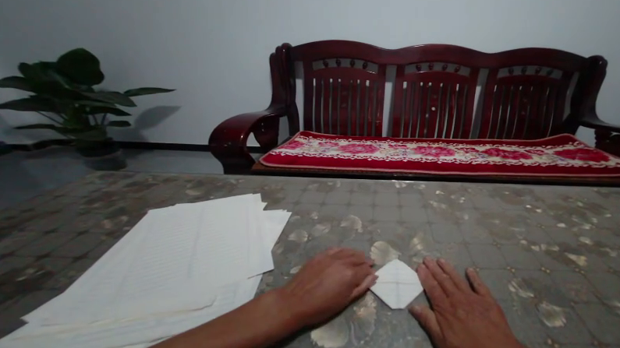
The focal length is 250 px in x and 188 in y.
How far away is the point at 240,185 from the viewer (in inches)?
27.79

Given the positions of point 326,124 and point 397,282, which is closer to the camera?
point 397,282

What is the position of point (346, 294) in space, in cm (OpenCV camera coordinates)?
(4.8, 19.5, 33.3)

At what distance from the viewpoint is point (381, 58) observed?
111.0cm

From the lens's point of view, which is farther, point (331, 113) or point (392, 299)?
point (331, 113)

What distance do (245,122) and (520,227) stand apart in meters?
1.034

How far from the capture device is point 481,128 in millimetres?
1169

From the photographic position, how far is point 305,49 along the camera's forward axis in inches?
49.48

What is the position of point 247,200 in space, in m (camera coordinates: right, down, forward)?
(-0.129, 0.073, 0.631)

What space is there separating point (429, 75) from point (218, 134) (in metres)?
1.056

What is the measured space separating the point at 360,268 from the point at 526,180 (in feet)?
2.673

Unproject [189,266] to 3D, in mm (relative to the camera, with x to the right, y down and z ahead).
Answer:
(-173, 184, 483)

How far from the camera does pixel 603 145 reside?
874 mm

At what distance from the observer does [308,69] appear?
4.263 feet

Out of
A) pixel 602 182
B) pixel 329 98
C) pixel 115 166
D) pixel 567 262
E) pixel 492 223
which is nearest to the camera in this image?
pixel 567 262

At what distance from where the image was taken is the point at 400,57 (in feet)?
3.559

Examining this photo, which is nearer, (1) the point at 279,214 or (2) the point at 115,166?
(1) the point at 279,214

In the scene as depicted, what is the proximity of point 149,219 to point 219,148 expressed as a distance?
46.9 centimetres

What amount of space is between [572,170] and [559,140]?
50.0cm

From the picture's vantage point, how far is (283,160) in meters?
1.075

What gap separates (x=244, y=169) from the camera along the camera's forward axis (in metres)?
1.047

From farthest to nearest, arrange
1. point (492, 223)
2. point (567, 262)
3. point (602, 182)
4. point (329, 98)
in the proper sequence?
1. point (329, 98)
2. point (602, 182)
3. point (492, 223)
4. point (567, 262)

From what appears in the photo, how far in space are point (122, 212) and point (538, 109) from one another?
1.747 meters
